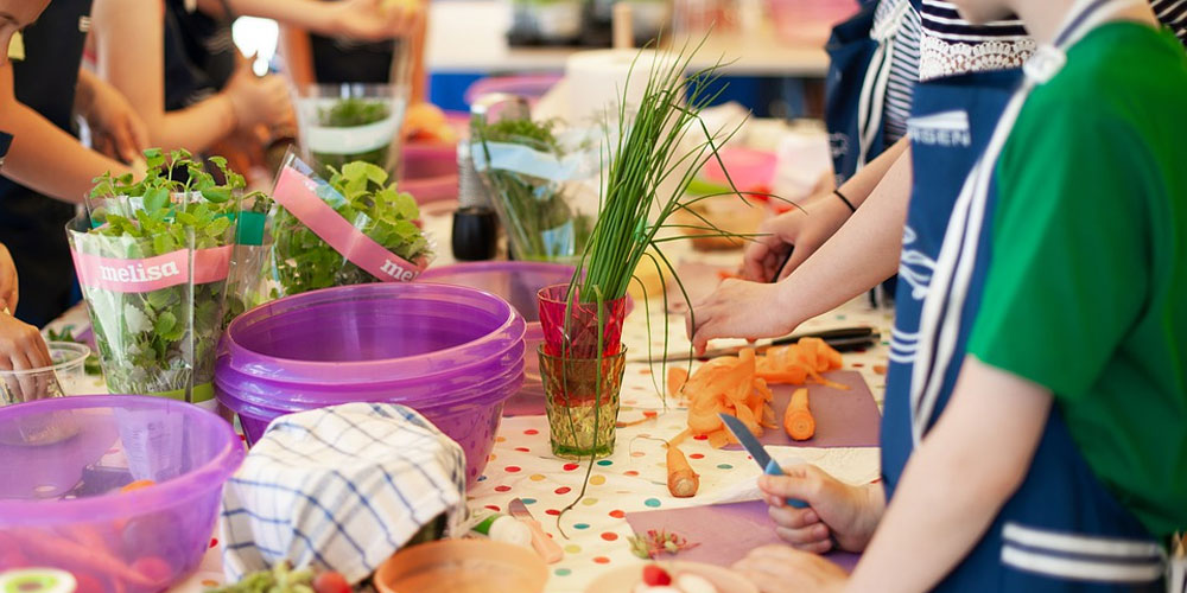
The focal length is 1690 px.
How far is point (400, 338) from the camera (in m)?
1.434
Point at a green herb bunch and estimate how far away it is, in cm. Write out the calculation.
Position in the image: (649, 197)
Edges: (560, 514), (703, 40)
Size in pixels = √((703 − 560)² + (514 − 40)²) = 495 px
Real size ≈ 39.9 cm
Depth = focal length × real size ÷ size in pixels = 1690 × 39.9 ÷ 495 = 136.2 cm
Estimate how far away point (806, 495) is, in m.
1.230
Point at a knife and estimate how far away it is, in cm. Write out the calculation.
Position in the image: (830, 337)
Edges: (628, 361), (880, 335)
Size in pixels = √((880 − 628)² + (361 − 335)²) = 253 px
Real size ≈ 25.0 cm
Depth = focal length × real size ÷ size in pixels = 1690 × 25.0 ÷ 253 = 167.0 cm
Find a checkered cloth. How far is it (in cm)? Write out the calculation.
Position in the image: (341, 489)
Edges: (220, 527), (459, 453)
Size in pixels = √((459 − 220)² + (527 − 453)²) = 250 px
Real size ≈ 17.0 cm
Depth = focal length × real size ÷ size in pixels = 1690 × 17.0 ÷ 250 = 114.9 cm
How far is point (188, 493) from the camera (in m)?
1.145
